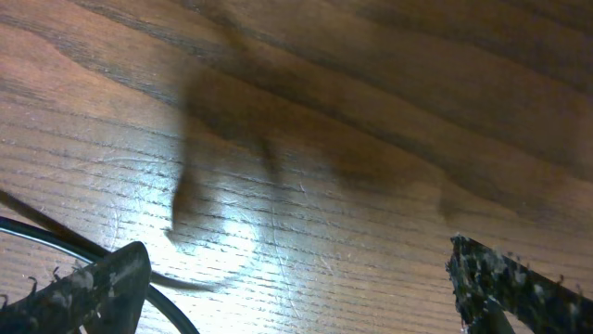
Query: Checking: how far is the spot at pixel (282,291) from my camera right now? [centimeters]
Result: 11.8 cm
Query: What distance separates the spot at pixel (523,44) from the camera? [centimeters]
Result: 9.7 cm
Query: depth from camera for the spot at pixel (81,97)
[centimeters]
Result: 9.8 cm
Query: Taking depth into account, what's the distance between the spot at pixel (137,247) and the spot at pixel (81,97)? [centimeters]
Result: 5.3 cm
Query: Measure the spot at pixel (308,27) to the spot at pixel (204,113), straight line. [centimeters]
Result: 4.4 cm
